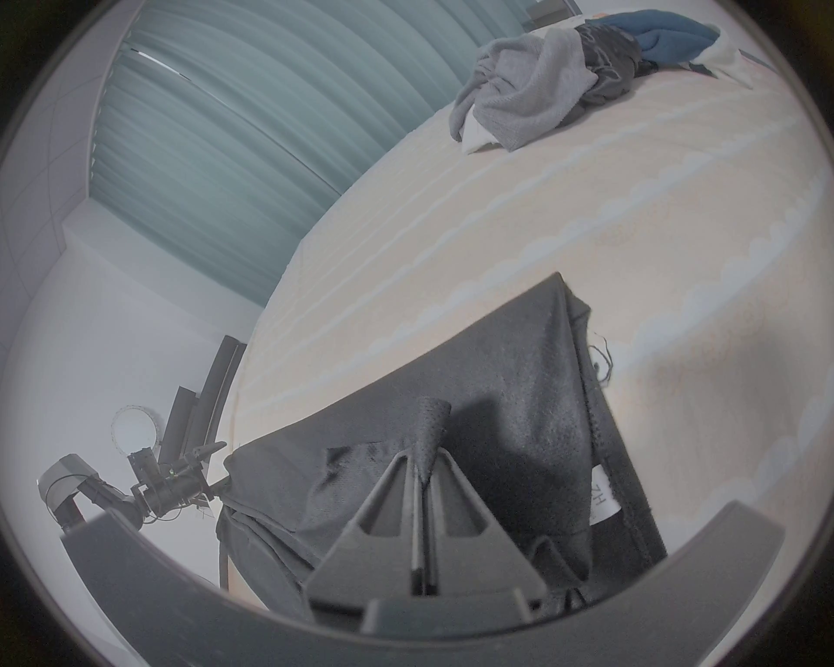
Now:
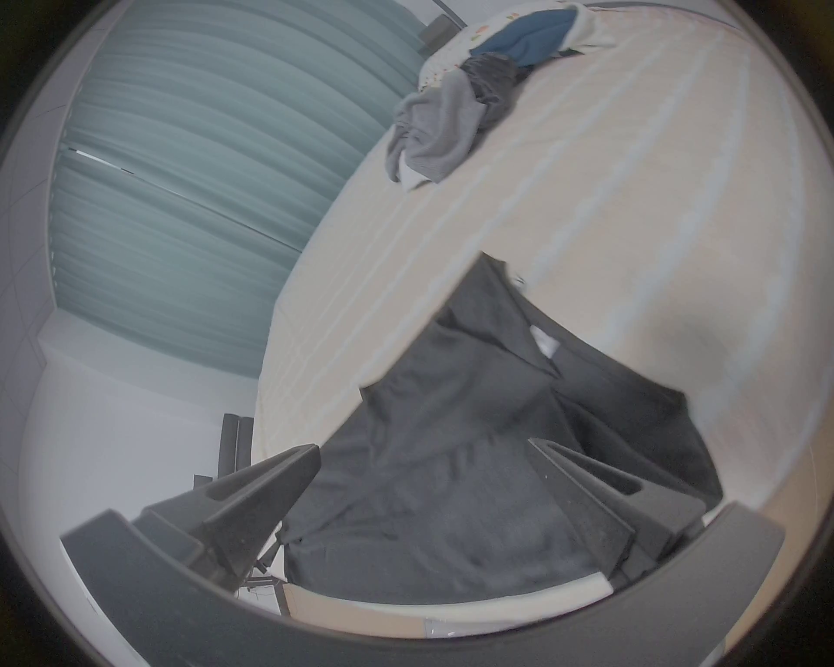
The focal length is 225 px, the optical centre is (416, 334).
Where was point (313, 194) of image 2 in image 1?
[371, 142]
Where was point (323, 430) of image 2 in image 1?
[282, 415]
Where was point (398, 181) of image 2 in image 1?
[459, 140]
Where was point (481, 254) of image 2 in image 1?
[555, 278]
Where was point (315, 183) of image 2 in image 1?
[374, 129]
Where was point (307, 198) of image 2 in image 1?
[364, 143]
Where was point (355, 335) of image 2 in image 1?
[345, 316]
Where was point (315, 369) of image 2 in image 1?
[298, 335]
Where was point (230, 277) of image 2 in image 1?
[264, 204]
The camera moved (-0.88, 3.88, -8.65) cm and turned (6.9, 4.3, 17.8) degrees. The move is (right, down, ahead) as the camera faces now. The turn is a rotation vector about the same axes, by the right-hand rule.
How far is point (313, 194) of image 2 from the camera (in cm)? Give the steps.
In image 1: (371, 142)
Lens distortion: too large to triangulate
Depth ≈ 122.9 cm
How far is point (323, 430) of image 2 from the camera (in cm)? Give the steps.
In image 1: (282, 415)
Lens distortion: too large to triangulate
Depth ≈ 33.1 cm
